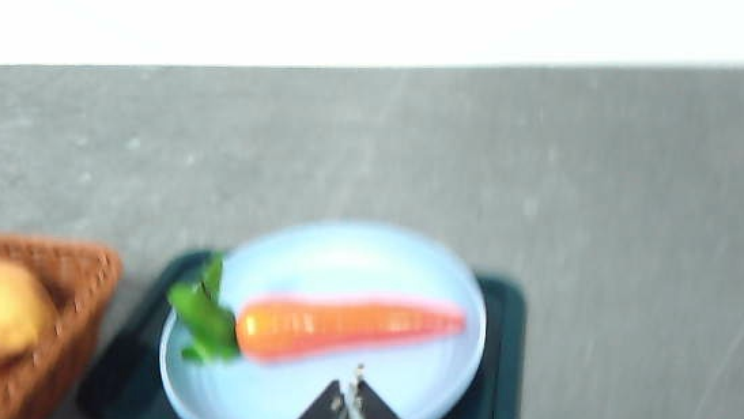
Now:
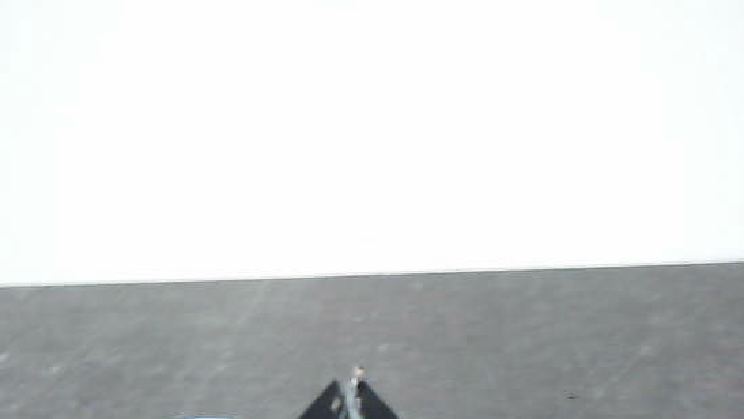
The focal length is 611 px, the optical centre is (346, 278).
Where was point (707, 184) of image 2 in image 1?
out of view
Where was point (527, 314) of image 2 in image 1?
[737, 124]
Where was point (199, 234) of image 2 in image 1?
[333, 8]
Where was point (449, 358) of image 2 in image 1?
[637, 173]
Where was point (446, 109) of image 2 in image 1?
out of view
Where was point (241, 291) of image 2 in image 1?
[380, 81]
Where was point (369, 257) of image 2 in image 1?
[535, 43]
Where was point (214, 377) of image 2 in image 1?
[358, 179]
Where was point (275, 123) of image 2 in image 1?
out of view
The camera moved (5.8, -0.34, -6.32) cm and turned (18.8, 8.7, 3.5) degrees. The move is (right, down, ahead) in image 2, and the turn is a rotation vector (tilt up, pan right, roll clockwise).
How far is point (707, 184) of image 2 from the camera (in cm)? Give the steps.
Same point in image 1: out of view, so can't triangulate
Estimated depth ≈ 72.6 cm
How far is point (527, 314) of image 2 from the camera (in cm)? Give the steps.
Same point in image 1: (737, 124)
Lens distortion: small
Without the rotation = (737, 124) rotated by (-18.8, -8.7, -3.5) degrees = (604, 313)
Parallax in x = 604 - 527 = 77 px
Pixels from centre = 604 - 346 = 258 px
Depth = (focal length × move right - pixels from centre × move ahead) / parallax = (611 × 5.8 - 258 × (-6.32)) / 77 = (3543.8 - (-1630.56)) / 77 = 5174.36 / 77 = 67.2 cm
